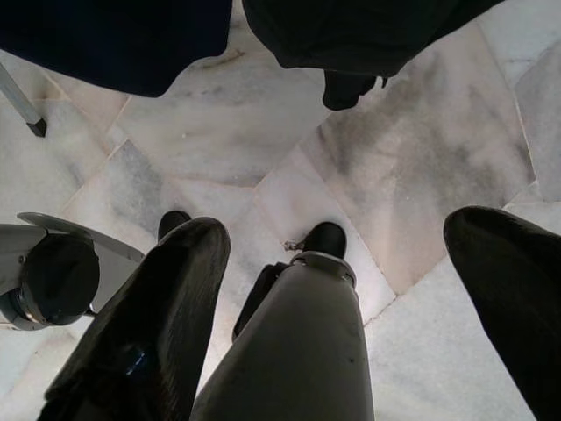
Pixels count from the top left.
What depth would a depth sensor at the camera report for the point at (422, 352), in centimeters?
60.7 centimetres
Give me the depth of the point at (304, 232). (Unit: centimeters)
62.1 centimetres
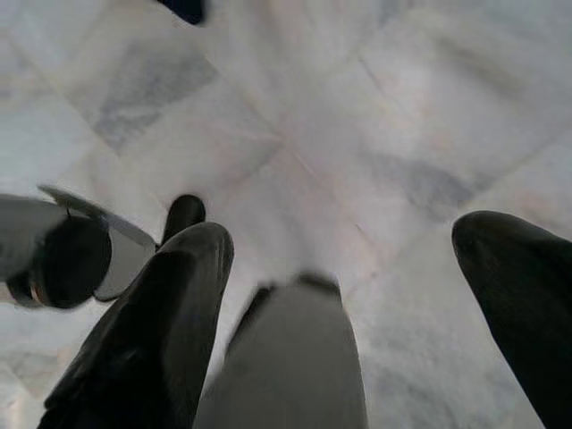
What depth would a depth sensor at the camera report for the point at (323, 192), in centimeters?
63.6 centimetres
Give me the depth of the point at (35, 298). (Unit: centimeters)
27.0 centimetres
